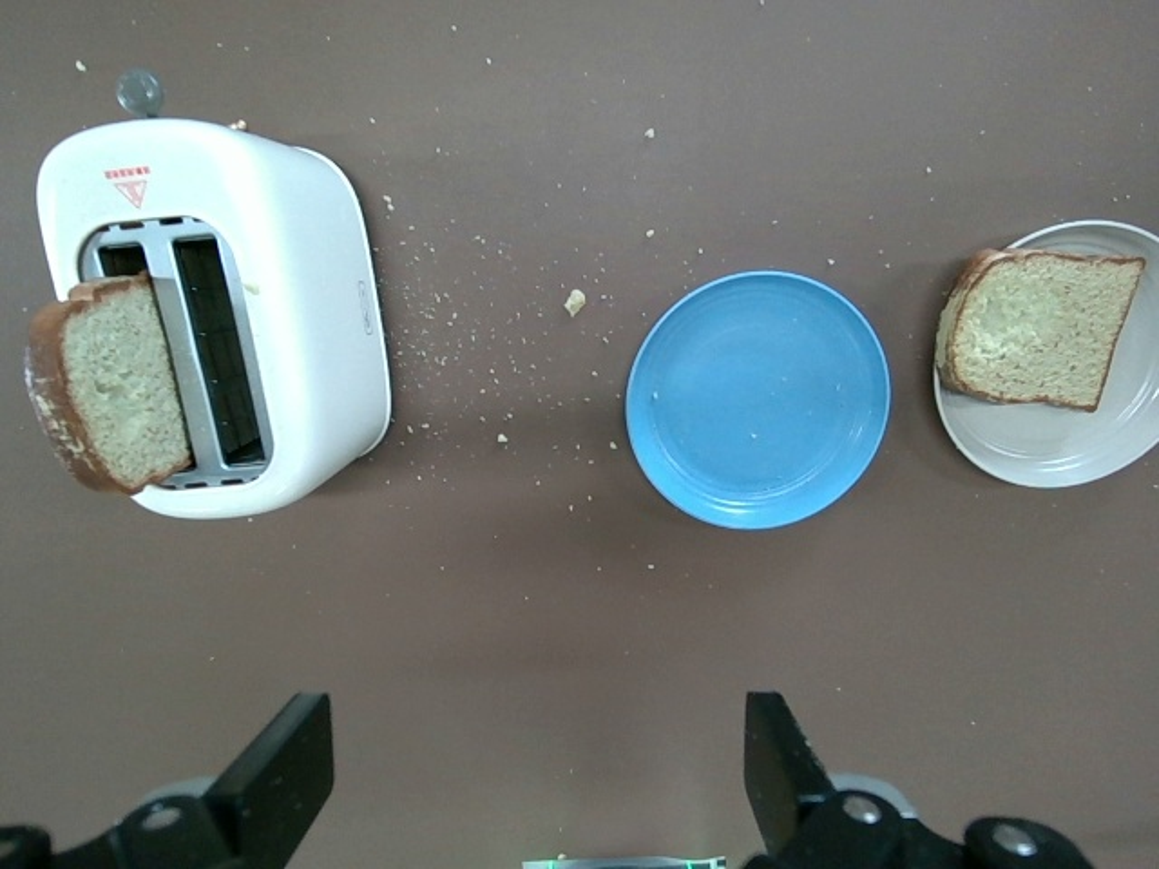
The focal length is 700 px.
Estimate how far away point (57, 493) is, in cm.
58.2
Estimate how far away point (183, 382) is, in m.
0.395
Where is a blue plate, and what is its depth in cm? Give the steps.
Position in the image: (757, 384)
Edges: (627, 400), (888, 400)
Apparent span = 888 - 627 = 261 px
Actual span ≈ 19.6 cm
Depth = focal length · actual span / apparent span = 700 · 19.6 / 261 = 52.6 cm
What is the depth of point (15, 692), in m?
0.632
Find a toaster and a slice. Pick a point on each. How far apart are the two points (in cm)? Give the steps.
Toaster: at (243, 225), depth ≈ 36.8 cm
Slice: at (98, 366), depth ≈ 34.2 cm
Gap in the image plane ≈ 9.7 cm
Depth gap = 36.8 - 34.2 = 2.6 cm
Straight-line distance = √(gap in the image plane² + depth gap²) = √(9.7² + 2.6²) = 10.0 cm
